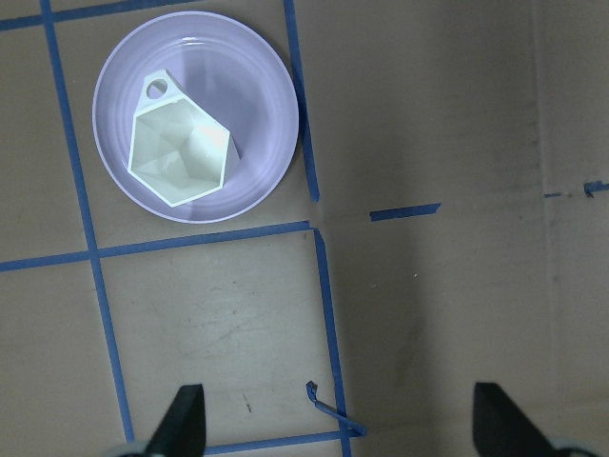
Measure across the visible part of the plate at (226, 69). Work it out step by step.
True span ≈ 19.8 cm
Edge pixels: (92, 117), (297, 117)
Span in pixels = 297 − 92 = 205 px
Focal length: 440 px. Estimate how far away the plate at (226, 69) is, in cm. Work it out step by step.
Distance = focal length × true span ÷ span in pixels = 440 × 19.8 ÷ 205 = 42.5 cm
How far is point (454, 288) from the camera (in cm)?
47.3
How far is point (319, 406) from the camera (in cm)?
49.1
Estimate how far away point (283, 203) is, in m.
0.46
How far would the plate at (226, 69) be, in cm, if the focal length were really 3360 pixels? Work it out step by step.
Distance = focal length × true span ÷ span in pixels = 3360 × 19.8 ÷ 205 = 324.5 cm
